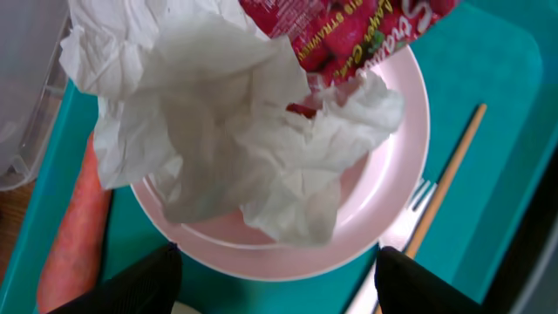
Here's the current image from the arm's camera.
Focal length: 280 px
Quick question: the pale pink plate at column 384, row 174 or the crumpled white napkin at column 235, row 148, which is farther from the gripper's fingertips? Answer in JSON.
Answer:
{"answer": "pale pink plate"}
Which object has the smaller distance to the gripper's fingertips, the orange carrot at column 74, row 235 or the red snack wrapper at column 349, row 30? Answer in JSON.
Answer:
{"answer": "red snack wrapper"}
